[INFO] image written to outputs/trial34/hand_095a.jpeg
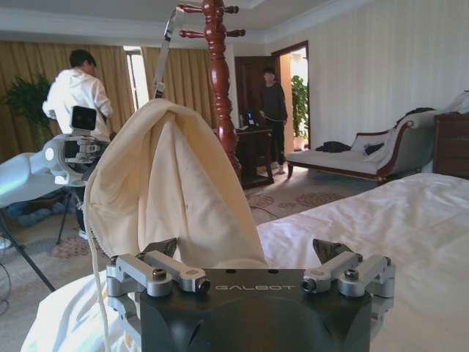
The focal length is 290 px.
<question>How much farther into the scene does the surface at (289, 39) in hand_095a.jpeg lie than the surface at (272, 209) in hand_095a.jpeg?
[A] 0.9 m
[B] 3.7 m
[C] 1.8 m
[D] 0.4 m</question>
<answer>[C] 1.8 m</answer>
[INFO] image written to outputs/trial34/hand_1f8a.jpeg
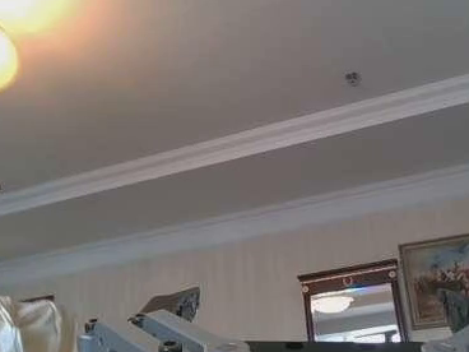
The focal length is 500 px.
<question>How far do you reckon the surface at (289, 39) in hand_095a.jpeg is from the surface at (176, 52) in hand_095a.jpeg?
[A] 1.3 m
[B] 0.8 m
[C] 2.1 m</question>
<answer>[C] 2.1 m</answer>
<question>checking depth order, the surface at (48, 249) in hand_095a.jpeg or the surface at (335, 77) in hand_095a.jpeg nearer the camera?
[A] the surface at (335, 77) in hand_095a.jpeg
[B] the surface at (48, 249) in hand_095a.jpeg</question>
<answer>[B] the surface at (48, 249) in hand_095a.jpeg</answer>
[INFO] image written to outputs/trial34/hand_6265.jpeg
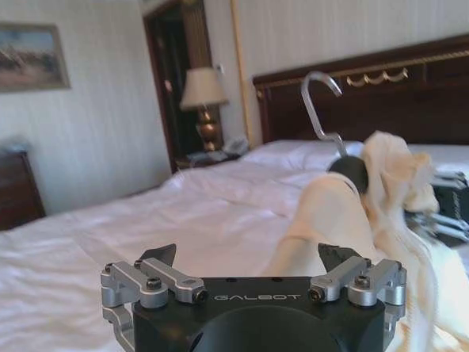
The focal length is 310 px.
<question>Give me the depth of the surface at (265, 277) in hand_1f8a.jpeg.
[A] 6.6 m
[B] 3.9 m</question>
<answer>[B] 3.9 m</answer>
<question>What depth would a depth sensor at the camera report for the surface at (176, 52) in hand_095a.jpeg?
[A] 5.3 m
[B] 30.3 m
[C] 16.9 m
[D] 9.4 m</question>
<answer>[A] 5.3 m</answer>
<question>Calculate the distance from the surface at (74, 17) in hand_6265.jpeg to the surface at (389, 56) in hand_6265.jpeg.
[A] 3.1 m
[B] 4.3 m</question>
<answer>[A] 3.1 m</answer>
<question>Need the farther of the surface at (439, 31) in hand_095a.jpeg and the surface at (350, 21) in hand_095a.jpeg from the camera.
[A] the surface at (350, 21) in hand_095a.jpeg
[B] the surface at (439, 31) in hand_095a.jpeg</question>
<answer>[A] the surface at (350, 21) in hand_095a.jpeg</answer>
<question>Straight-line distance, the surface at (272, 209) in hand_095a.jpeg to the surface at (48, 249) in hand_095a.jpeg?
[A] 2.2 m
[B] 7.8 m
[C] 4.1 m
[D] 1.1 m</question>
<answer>[A] 2.2 m</answer>
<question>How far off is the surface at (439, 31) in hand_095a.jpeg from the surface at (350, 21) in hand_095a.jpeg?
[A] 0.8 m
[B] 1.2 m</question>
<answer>[B] 1.2 m</answer>
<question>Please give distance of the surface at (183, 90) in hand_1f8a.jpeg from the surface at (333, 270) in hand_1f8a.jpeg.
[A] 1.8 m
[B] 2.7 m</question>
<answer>[A] 1.8 m</answer>
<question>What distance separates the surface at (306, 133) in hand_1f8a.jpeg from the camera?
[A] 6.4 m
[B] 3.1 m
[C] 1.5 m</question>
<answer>[B] 3.1 m</answer>
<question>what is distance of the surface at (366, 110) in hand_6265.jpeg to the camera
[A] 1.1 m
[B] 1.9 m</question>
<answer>[B] 1.9 m</answer>
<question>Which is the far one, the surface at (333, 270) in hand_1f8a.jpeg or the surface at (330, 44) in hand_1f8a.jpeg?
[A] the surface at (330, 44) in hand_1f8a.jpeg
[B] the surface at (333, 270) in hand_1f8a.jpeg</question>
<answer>[B] the surface at (333, 270) in hand_1f8a.jpeg</answer>
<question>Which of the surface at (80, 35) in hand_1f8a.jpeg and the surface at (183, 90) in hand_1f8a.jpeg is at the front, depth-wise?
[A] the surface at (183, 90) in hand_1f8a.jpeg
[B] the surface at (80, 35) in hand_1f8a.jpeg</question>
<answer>[B] the surface at (80, 35) in hand_1f8a.jpeg</answer>
